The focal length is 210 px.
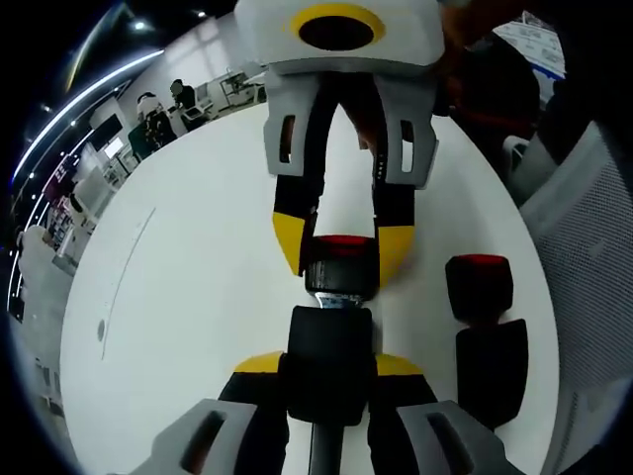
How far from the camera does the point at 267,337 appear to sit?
0.15 metres

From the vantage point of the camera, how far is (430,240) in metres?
0.17

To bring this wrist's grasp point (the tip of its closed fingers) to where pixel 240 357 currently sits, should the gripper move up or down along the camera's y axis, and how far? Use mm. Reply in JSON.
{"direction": "down", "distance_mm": 24}

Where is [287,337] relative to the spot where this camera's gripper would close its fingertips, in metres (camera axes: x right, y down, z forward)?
(-0.033, 0.005, 0.029)

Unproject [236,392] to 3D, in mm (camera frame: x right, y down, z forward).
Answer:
(-36, 55, 64)

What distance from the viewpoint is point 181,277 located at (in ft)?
0.63

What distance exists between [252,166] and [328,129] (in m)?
0.20

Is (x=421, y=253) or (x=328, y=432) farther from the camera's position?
(x=421, y=253)

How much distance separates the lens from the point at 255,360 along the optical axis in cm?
9.0

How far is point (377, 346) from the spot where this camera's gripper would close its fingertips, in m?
0.03

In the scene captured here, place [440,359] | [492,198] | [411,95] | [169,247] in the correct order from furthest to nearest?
[169,247], [492,198], [440,359], [411,95]

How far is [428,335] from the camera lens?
0.13 metres

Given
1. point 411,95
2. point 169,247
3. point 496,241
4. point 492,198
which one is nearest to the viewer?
point 411,95

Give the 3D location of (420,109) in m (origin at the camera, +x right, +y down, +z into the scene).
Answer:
(0.047, -0.071, 0.079)

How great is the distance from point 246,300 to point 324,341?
8.9cm

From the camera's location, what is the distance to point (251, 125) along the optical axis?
389mm

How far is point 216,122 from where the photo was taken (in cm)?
50.7

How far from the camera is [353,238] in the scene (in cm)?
14.0

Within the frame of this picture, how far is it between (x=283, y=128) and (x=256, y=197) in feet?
0.49

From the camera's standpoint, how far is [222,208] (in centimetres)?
23.8

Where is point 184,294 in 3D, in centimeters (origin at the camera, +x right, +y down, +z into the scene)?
(-15.0, 4.4, 18.1)

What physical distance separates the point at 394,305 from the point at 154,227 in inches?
14.43

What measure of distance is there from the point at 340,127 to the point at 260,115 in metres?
0.26

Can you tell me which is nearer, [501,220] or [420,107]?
[420,107]

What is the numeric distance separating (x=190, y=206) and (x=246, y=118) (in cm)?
32.7

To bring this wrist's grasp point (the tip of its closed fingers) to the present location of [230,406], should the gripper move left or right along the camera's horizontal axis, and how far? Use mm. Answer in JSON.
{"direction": "left", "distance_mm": 37}

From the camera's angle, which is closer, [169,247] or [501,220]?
[501,220]
